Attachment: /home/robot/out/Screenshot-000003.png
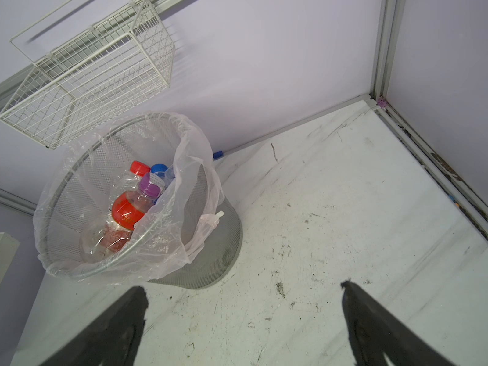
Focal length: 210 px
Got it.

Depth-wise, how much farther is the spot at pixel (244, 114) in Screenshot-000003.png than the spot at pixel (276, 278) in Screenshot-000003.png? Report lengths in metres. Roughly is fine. approx. 0.17 m
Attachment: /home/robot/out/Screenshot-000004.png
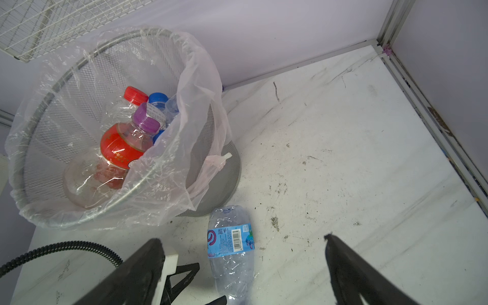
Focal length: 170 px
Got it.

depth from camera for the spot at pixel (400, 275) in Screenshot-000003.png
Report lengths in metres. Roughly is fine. approx. 0.36 m
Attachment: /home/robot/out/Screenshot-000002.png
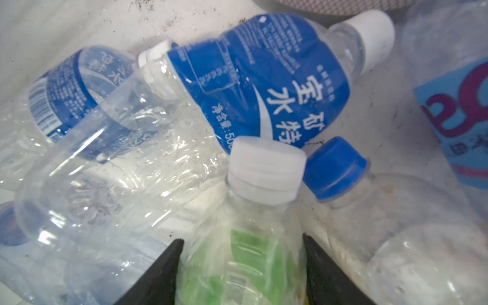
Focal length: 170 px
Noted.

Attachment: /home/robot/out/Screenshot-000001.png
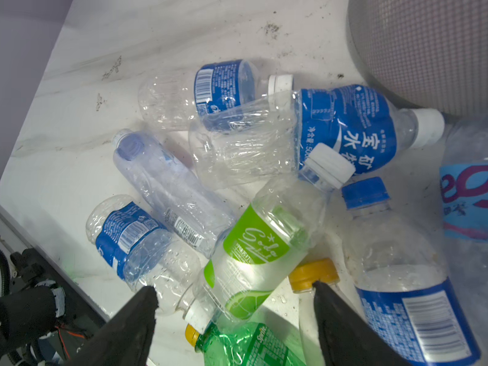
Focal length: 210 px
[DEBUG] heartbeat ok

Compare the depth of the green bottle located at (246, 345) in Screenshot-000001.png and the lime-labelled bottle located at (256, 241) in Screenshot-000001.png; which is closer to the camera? the lime-labelled bottle
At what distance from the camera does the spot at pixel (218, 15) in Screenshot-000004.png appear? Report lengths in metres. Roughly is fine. approx. 0.40 m
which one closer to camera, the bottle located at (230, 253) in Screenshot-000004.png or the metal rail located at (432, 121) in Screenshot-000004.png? the bottle
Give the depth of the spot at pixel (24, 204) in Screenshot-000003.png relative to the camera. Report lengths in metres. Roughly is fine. approx. 0.71 m
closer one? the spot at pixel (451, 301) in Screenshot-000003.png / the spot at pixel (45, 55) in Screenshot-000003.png the spot at pixel (451, 301) in Screenshot-000003.png
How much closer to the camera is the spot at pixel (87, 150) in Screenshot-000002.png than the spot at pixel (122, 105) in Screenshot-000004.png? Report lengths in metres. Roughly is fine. 0.22 m
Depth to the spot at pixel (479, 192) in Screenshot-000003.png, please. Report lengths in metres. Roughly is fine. approx. 0.41 m
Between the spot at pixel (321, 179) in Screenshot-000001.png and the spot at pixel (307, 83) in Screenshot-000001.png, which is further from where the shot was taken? the spot at pixel (307, 83) in Screenshot-000001.png
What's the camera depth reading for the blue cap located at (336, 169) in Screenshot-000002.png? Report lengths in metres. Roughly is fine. approx. 0.08 m
